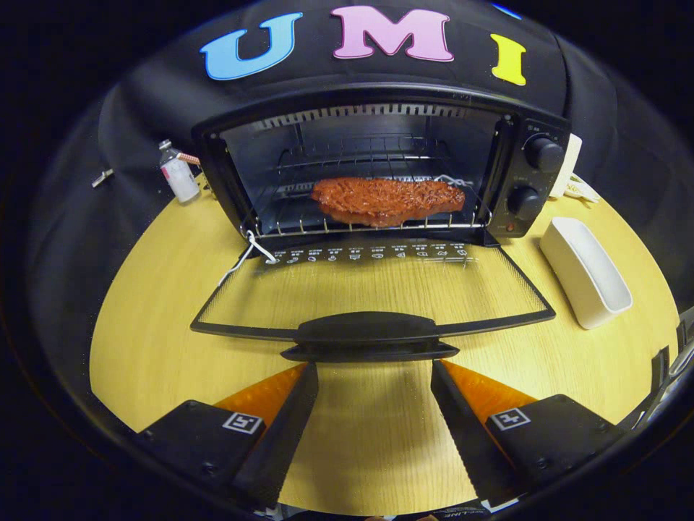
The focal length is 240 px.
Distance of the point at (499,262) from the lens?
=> 22.4 cm
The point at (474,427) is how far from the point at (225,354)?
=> 20.8 cm
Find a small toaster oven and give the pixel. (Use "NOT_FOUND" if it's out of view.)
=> (530,181)
